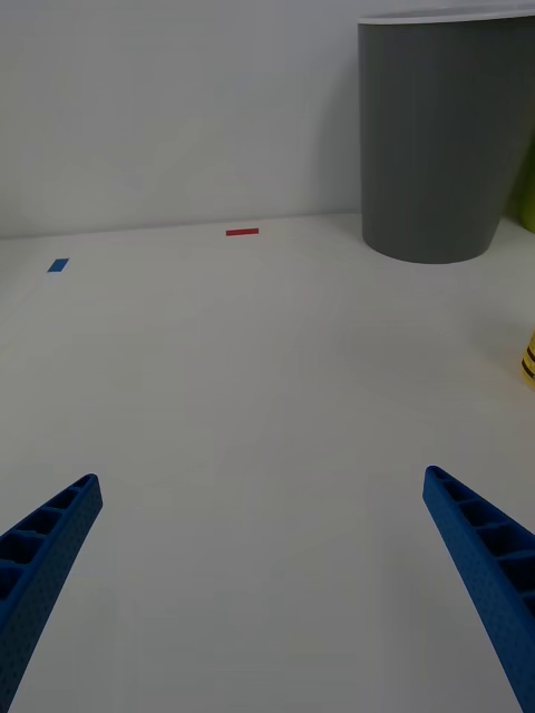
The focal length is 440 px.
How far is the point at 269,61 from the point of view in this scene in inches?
20.82

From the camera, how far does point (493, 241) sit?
55.0 centimetres

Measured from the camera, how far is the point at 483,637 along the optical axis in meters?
0.202

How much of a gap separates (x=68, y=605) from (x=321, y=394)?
0.214 m

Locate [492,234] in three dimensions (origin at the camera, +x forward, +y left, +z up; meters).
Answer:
(0.515, -0.268, 0.147)

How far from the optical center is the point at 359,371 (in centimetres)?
36.6

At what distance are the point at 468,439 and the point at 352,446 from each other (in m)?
0.080

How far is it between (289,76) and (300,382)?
41.2 cm

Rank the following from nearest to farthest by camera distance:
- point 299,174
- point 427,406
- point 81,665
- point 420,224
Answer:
point 81,665
point 427,406
point 420,224
point 299,174

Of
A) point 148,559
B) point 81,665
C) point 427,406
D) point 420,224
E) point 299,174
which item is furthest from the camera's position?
point 299,174

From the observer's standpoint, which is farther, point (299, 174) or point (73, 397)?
point (299, 174)

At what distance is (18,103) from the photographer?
0.542 metres

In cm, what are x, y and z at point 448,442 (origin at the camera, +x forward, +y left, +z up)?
(29.7, -12.4, -5.7)

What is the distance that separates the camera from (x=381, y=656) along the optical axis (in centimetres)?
19.8

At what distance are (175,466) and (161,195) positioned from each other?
0.459 metres

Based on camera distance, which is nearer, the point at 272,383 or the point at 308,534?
the point at 308,534

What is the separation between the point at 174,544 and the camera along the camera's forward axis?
0.248 meters

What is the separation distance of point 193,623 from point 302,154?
57.1 centimetres

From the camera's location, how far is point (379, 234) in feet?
1.737

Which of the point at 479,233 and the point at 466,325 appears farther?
the point at 479,233

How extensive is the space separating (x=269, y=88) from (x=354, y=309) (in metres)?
0.320

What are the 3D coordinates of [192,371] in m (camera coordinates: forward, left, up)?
(0.378, 0.064, -0.011)

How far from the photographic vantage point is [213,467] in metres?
0.292
